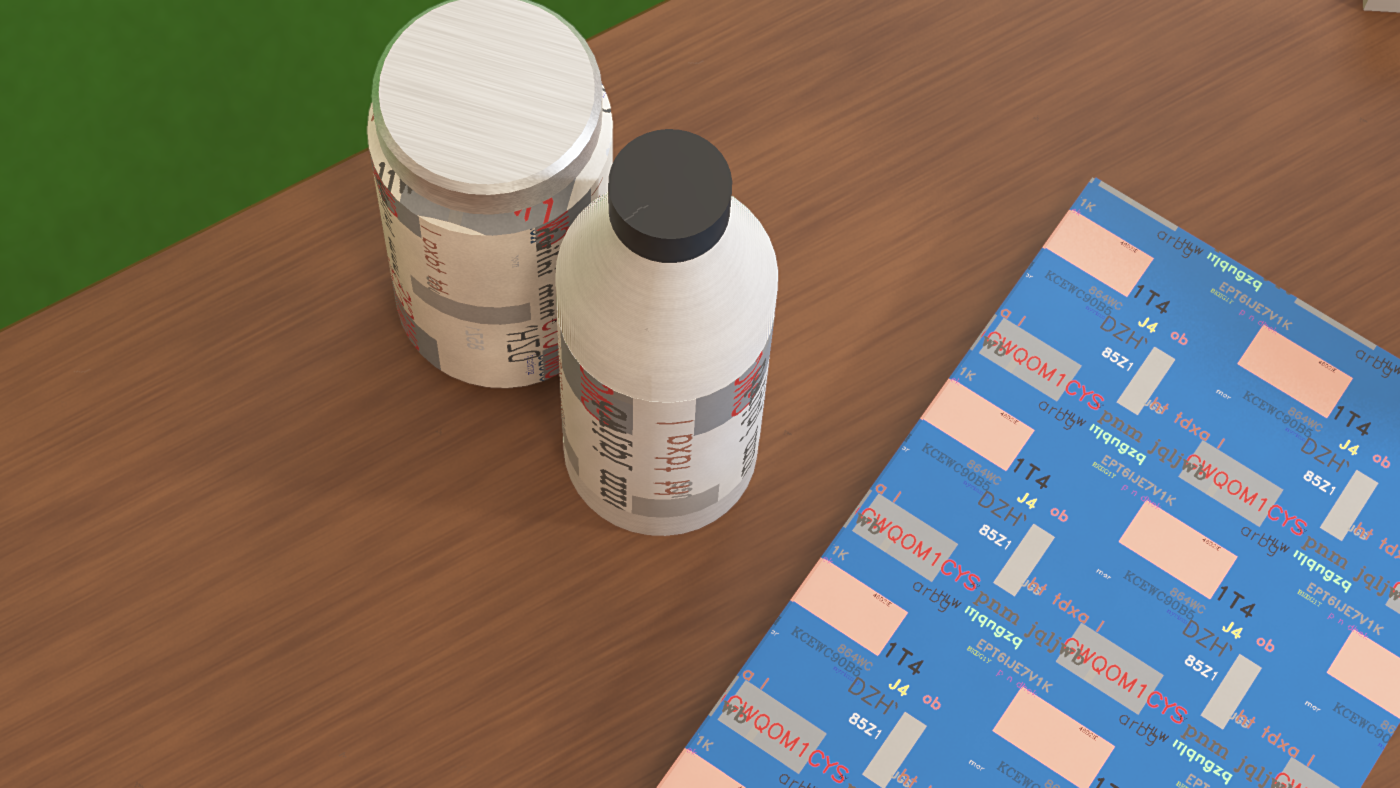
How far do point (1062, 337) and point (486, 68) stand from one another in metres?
0.20

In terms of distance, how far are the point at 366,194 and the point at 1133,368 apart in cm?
23.9

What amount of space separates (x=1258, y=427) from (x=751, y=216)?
0.591 feet

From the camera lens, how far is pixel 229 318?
820 millimetres

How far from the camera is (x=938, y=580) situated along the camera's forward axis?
2.518 feet

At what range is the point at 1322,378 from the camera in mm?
796

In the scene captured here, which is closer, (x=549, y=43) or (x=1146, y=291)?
(x=549, y=43)

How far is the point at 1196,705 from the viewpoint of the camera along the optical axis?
755 mm

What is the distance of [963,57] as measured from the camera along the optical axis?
0.86 m

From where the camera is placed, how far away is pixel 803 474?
805 mm

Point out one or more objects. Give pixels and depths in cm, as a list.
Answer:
- bottle [664,338]: 68.3 cm

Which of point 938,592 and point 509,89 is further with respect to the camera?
point 938,592

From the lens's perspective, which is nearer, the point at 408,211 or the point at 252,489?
the point at 408,211

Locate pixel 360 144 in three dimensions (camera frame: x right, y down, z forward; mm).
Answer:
(-190, -140, 1527)

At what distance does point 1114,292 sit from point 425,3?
0.71 meters

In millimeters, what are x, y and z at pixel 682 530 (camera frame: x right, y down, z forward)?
(-5, 40, 794)

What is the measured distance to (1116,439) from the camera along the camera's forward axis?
0.79m

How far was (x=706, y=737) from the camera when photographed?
2.452 ft
